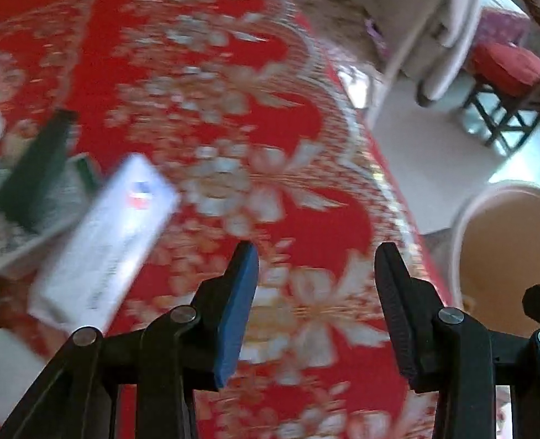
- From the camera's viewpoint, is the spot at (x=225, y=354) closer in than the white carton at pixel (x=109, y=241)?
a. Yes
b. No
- a. Yes
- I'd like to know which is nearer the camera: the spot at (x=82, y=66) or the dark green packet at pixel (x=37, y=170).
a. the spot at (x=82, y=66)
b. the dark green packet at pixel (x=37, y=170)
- b. the dark green packet at pixel (x=37, y=170)
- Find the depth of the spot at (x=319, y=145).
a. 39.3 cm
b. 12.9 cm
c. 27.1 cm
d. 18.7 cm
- c. 27.1 cm
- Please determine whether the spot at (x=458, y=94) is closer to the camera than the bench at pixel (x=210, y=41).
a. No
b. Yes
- a. No
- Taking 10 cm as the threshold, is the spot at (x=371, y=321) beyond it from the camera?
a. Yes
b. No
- a. Yes
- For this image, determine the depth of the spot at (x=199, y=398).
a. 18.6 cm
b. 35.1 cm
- a. 18.6 cm
